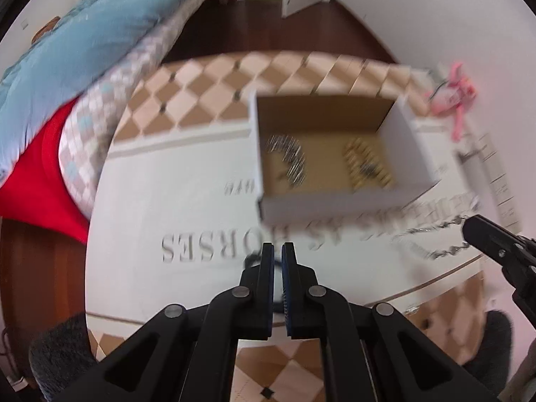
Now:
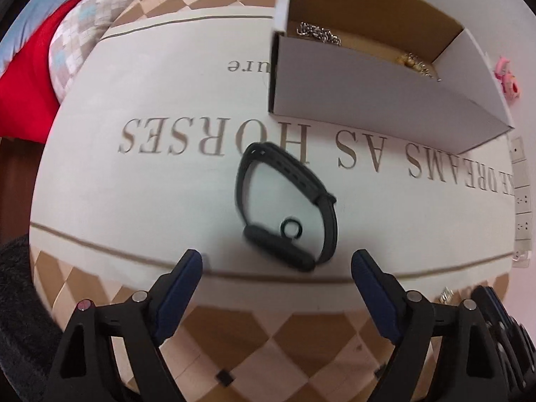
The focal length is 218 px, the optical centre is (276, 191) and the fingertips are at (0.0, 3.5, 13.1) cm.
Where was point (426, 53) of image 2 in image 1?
[370, 125]
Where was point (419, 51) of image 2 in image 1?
[364, 126]
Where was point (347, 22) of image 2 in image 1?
[304, 125]
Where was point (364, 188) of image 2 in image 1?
[332, 257]
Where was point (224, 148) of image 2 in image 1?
[238, 252]
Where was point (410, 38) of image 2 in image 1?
[354, 120]
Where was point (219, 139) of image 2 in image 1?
[233, 246]
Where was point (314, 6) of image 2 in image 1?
[277, 122]
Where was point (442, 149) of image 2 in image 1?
[391, 207]
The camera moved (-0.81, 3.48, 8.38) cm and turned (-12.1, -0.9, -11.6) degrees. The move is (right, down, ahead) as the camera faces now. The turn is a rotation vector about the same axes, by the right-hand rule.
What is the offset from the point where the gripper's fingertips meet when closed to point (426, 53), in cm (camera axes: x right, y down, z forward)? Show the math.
In image 1: (370, 125)
Lens distortion: too large to triangulate
Depth by eye ≈ 15.8 cm
Right of the camera ≈ 16.4 cm
Down from the camera ≈ -15.1 cm
From the fingertips = (right, down, depth) - fingertips = (16.4, -15.1, 15.8) - (0.0, 3.5, 13.1) = (16.4, -18.6, 2.7) cm
Would the fingertips close on that exact spot? no
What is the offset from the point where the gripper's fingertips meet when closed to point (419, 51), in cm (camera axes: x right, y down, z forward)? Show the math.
In image 1: (364, 126)
Lens distortion: too large to triangulate
Depth by eye ≈ 15.9 cm
Right of the camera ≈ 15.4 cm
Down from the camera ≈ -15.1 cm
From the fingertips = (right, down, depth) - fingertips = (15.4, -15.1, 15.9) - (0.0, 3.5, 13.1) = (15.4, -18.6, 2.8) cm
Would the fingertips close on that exact spot? no
